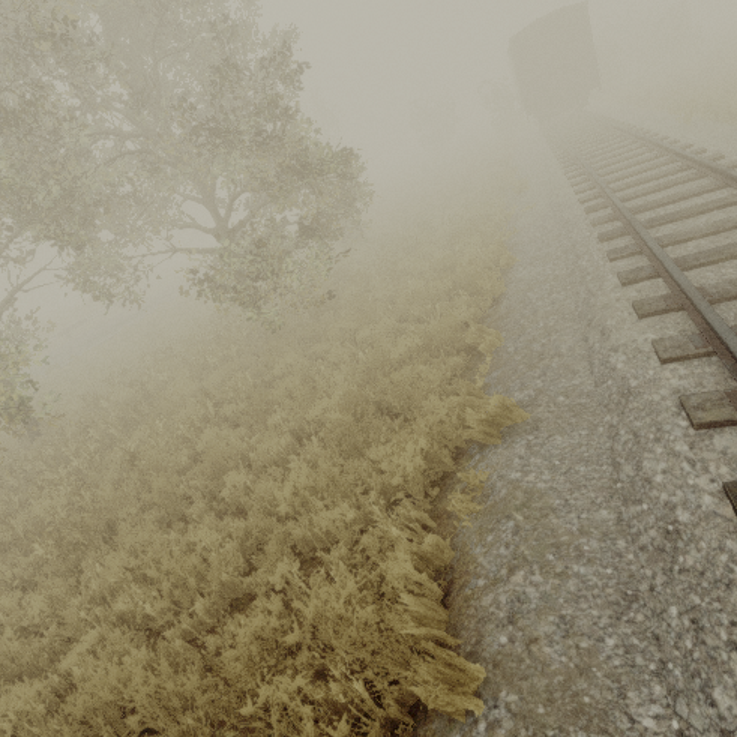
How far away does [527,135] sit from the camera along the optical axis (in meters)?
30.0

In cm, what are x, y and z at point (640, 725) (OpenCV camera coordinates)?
(129, 172, 242)

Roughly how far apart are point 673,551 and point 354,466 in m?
3.31

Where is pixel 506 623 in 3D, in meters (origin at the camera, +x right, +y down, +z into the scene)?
(0.86, 1.61, 3.11)

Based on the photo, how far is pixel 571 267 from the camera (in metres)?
7.97

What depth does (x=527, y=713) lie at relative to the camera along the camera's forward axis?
2.62 m

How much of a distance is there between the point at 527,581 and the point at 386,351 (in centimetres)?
507

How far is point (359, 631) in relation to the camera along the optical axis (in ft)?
11.6

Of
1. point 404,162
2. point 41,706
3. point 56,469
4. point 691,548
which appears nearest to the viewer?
point 691,548

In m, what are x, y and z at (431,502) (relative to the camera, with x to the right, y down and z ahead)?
(0.64, 1.40, 5.09)

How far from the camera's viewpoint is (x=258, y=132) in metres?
9.22

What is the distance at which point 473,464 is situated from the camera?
16.2ft

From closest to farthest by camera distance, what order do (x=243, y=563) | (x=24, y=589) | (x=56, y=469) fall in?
(x=243, y=563), (x=24, y=589), (x=56, y=469)

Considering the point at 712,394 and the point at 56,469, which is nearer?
the point at 712,394

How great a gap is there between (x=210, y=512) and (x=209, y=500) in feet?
1.16

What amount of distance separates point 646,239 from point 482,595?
5.67m

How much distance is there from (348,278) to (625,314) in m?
9.73

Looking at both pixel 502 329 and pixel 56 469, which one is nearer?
pixel 502 329

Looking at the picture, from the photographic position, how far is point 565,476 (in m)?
4.03

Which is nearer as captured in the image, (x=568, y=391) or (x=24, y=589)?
(x=568, y=391)

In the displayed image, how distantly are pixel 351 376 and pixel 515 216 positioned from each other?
26.0 ft

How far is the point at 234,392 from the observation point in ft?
28.0
